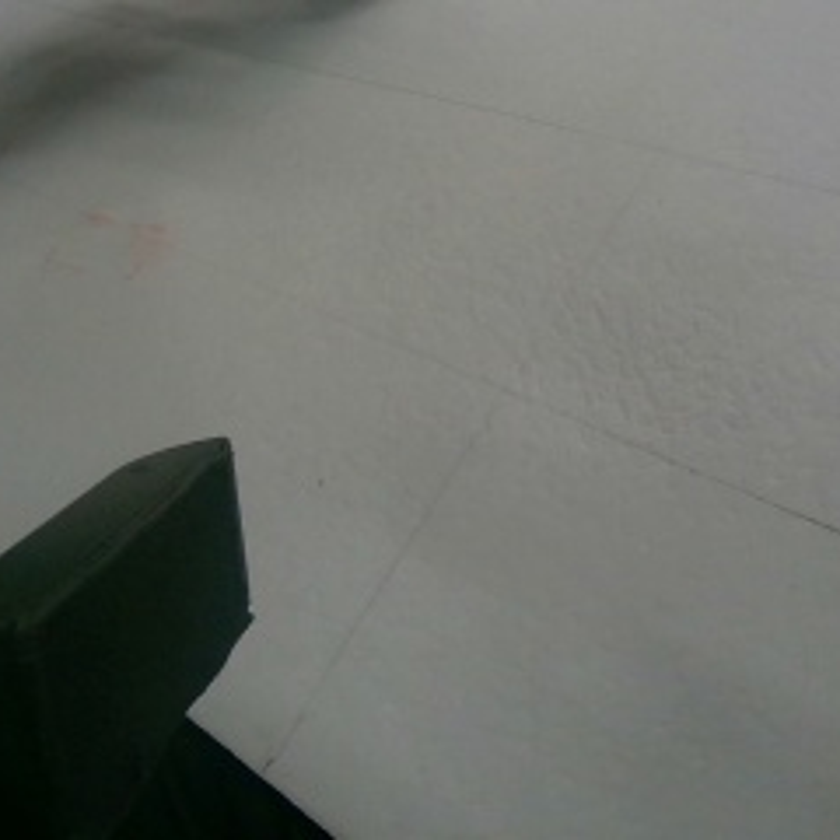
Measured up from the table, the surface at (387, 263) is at 0.0 in.
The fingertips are 2.8 in off the table.
